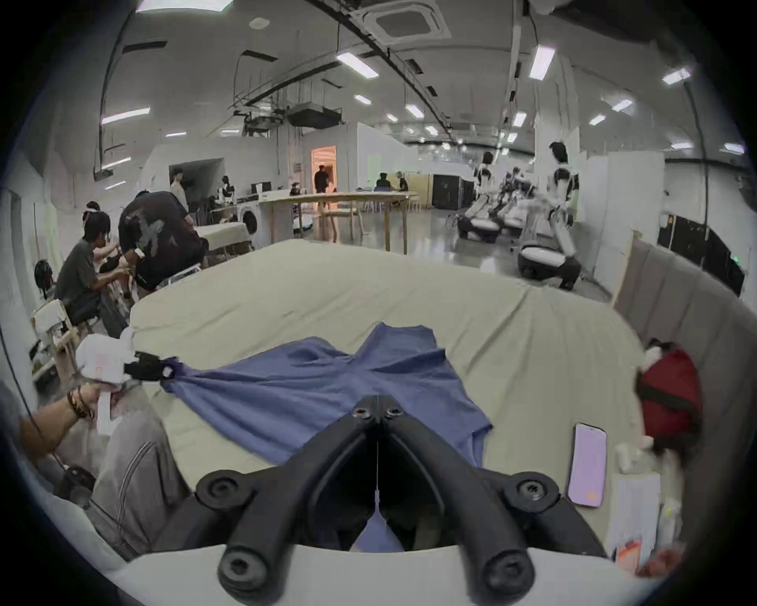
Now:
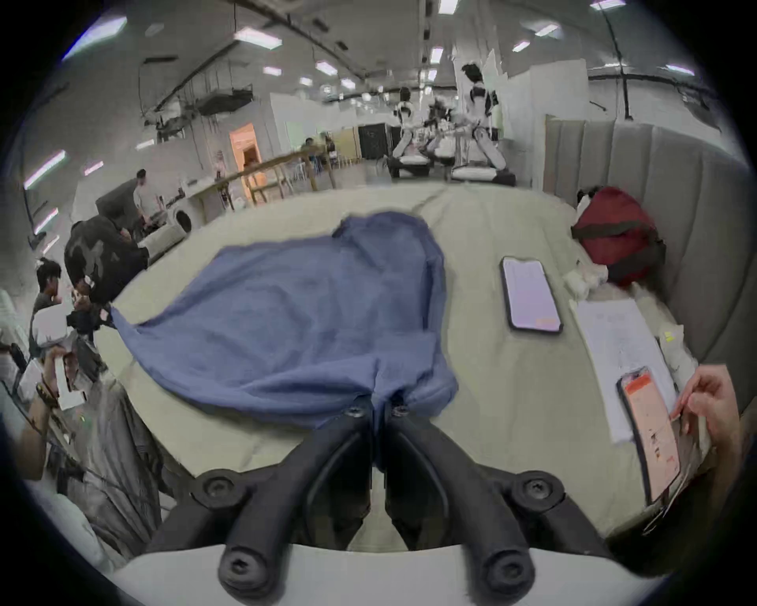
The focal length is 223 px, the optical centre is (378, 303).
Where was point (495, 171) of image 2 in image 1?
[563, 257]
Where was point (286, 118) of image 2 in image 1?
[367, 148]
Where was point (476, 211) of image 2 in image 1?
[559, 341]
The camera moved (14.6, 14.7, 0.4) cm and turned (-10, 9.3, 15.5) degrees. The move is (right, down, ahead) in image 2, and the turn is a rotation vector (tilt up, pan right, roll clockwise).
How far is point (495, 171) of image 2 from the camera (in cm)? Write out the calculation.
In image 1: (563, 257)
Lens distortion: too large to triangulate
Estimated depth ~ 183.6 cm
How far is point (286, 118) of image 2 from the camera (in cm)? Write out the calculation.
In image 1: (367, 148)
Lens distortion: too large to triangulate
Estimated depth ~ 508.1 cm
